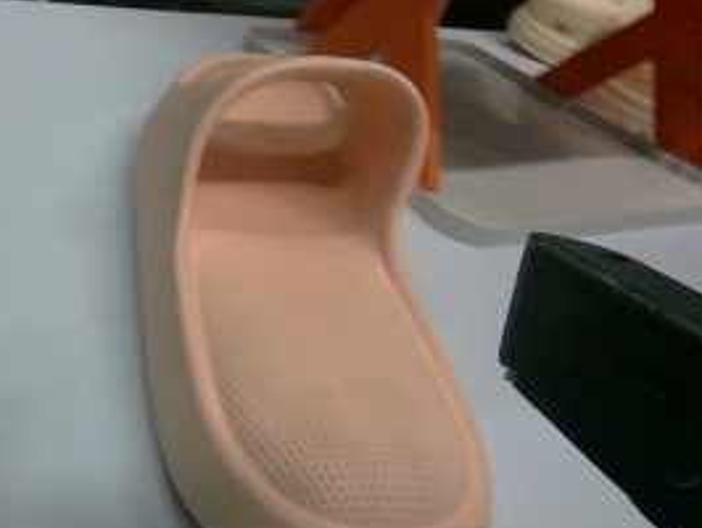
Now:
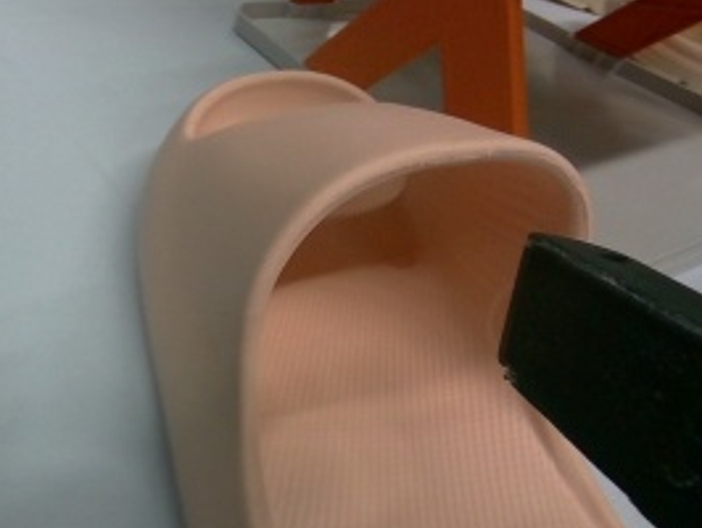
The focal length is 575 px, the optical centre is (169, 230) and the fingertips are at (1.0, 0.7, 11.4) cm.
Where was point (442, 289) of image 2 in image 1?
[350, 197]
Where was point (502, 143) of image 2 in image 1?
[365, 64]
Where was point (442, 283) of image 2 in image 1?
[354, 195]
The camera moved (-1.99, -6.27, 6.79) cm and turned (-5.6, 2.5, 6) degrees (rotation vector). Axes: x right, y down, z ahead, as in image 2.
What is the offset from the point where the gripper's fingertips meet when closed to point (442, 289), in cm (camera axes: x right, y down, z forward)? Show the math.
Same point in image 1: (350, 197)
Lens distortion: small
Corrected for the turn = (350, 197) rotated by (5.6, -2.5, -6) degrees = (317, 123)
Disparity in y = 123 - 289 = -166 px
Pixels from centre = 123 - 230 = -107 px
Depth = (focal length × move down - pixels from centre × move ahead) / disparity = (575 × (-6.27) - (-107) × 6.79) / (-166) = (-3605.25 - (-726.53)) / (-166) = -2878.72 / (-166) = 17.3 cm
Right of the camera = (x - centre x) × depth / focal length = (442 - 169) × 17.3 / 575 = 8.2 cm
Down from the camera = (y - centre y) × depth / focal length = (289 - 230) × 17.3 / 575 = 1.8 cm
Offset = (right, down, depth) - fingertips = (8.2, 1.8, 17.3) - (1.0, 0.7, 11.4) = (7.2, 1.1, 5.9) cm
Is that point where the fingertips would close? no
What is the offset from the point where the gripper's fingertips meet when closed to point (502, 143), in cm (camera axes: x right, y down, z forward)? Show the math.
Same point in image 1: (365, 64)
Lens distortion: small
Corrected for the turn = (365, 64) rotated by (5.6, -2.5, -6) degrees = (322, -15)
Disparity in x = 322 - 502 = -180 px
Pixels from centre = 322 - 169 = 153 px
Depth = (focal length × move right - pixels from centre × move ahead) / disparity = (575 × (-1.99) - 153 × 6.79) / (-180) = (-1144.25 - 1038.87) / (-180) = -2183.12 / (-180) = 12.1 cm
Right of the camera = (x - centre x) × depth / focal length = (502 - 169) × 12.1 / 575 = 7.0 cm
Down from the camera = (y - centre y) × depth / focal length = (143 - 230) × 12.1 / 575 = -1.8 cm
Offset = (right, down, depth) - fingertips = (7.0, -1.8, 12.1) - (1.0, 0.7, 11.4) = (6.0, -2.5, 0.7) cm
Is that point where the fingertips would close? no
